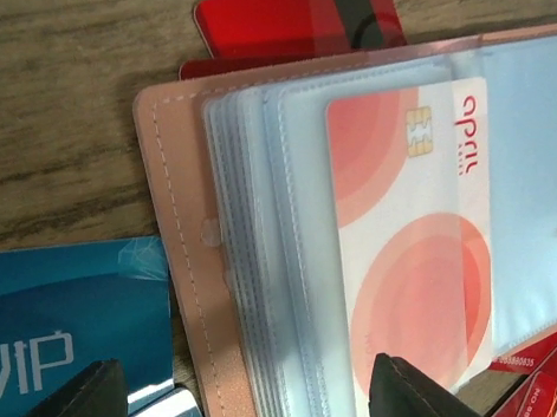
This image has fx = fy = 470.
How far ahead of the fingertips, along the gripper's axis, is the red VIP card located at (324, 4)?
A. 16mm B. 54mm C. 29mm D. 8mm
B. 54mm
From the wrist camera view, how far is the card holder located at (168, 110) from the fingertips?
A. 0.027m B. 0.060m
B. 0.060m
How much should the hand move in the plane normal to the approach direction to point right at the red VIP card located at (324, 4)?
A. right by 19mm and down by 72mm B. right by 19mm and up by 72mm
B. right by 19mm and up by 72mm
